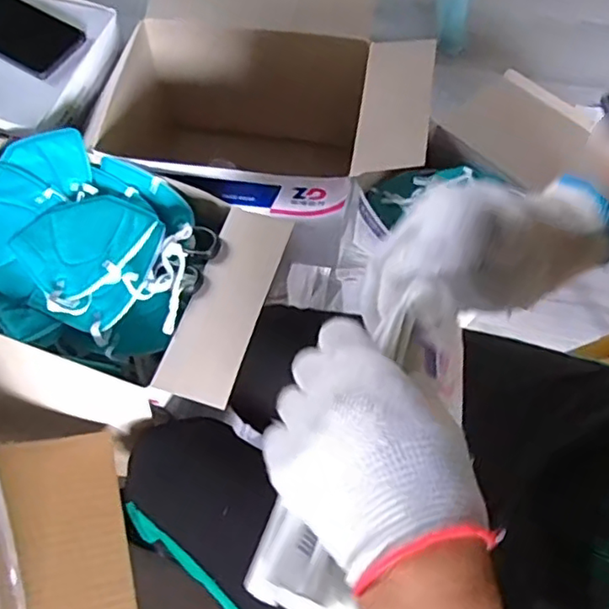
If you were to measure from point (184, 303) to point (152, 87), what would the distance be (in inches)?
15.62

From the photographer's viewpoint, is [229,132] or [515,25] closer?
[229,132]

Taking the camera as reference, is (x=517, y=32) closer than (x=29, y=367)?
No

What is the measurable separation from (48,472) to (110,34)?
491mm

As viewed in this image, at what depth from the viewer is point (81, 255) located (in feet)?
1.843

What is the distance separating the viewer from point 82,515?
0.505 metres

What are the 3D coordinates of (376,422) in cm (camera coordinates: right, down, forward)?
(3.1, 5.2, 26.7)

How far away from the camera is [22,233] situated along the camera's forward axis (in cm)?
58.1

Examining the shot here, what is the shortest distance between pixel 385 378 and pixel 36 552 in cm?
35.5

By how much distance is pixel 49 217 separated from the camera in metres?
0.586

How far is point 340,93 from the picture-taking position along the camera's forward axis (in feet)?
2.469

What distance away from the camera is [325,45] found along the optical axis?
0.691 m

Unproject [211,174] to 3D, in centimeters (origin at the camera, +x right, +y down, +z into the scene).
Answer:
(-9.4, -13.1, 59.9)

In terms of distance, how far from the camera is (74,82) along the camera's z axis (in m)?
0.646

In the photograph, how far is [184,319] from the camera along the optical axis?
1.723 feet

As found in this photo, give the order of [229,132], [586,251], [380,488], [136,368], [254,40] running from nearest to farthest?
1. [380,488]
2. [586,251]
3. [136,368]
4. [254,40]
5. [229,132]

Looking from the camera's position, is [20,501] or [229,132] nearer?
[20,501]

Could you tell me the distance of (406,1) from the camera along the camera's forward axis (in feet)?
4.380

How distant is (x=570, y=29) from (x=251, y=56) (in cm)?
109.0

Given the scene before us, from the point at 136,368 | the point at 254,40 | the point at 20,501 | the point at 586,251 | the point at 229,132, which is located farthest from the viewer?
the point at 229,132

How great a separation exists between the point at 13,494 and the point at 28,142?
0.342 m

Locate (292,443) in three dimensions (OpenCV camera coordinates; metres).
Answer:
(-0.006, 0.065, 0.281)

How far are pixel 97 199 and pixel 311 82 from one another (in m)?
0.314
